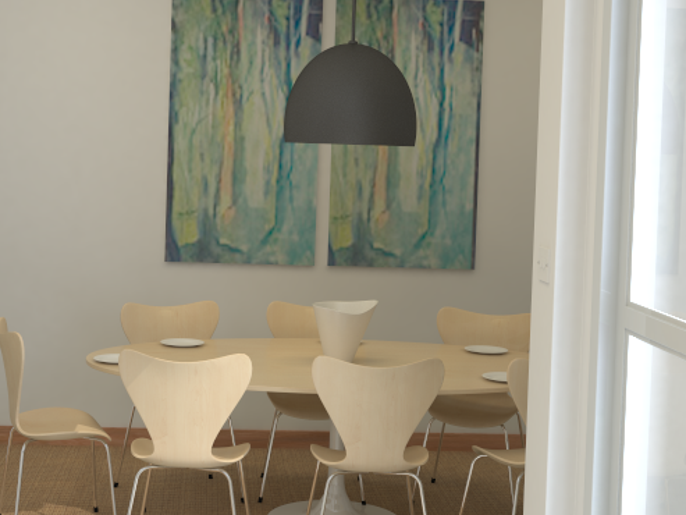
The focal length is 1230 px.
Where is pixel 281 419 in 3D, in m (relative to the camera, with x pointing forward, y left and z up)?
(6.95, 0.34, -0.90)

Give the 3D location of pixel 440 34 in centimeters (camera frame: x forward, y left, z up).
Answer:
(682, -54, 124)

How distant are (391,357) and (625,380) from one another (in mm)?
2235

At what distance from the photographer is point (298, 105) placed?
5.32 m

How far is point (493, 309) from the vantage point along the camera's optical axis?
23.0 ft

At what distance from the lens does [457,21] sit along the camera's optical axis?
683 cm

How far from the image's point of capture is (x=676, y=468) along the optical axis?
3250 millimetres

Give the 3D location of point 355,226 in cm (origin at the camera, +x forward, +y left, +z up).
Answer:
(687, -7, 18)

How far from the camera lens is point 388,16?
6.78m

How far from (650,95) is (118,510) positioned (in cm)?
334

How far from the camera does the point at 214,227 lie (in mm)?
6785

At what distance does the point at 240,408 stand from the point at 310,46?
2.05 meters

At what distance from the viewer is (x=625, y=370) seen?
363 cm

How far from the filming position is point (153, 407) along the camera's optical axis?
4.72 meters

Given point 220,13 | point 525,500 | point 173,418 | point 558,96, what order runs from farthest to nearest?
point 220,13
point 173,418
point 525,500
point 558,96

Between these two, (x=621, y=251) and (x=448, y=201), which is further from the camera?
(x=448, y=201)

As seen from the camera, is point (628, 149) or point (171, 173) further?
point (171, 173)

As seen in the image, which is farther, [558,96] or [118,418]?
[118,418]

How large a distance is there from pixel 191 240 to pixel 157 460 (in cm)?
220

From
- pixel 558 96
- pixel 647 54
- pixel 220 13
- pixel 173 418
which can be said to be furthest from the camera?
pixel 220 13

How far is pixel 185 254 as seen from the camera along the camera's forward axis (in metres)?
6.78

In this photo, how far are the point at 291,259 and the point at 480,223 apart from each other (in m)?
1.09

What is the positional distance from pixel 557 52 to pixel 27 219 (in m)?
3.76
